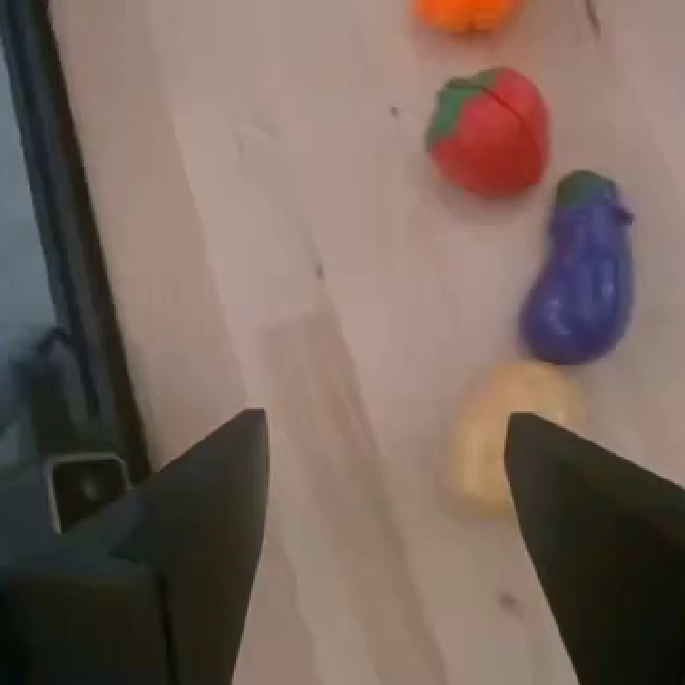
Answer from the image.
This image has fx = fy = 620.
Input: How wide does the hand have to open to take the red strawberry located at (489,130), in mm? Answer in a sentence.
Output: To fit around the red strawberry located at (489,130), the fingers should spread 42 mm.
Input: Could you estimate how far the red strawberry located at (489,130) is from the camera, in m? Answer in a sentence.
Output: In camera coordinates, the red strawberry located at (489,130) has a depth of 0.212 m.
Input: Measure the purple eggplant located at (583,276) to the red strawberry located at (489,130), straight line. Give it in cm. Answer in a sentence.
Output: Taking depth into account, the purple eggplant located at (583,276) and the red strawberry located at (489,130) are 5.9 cm apart.
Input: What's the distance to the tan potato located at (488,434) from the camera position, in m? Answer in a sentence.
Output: The z-distance from the camera to the tan potato located at (488,434) is 0.203 m.
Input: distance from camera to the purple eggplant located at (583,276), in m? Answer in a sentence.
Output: The distance between the lens and the purple eggplant located at (583,276) is 0.203 m.
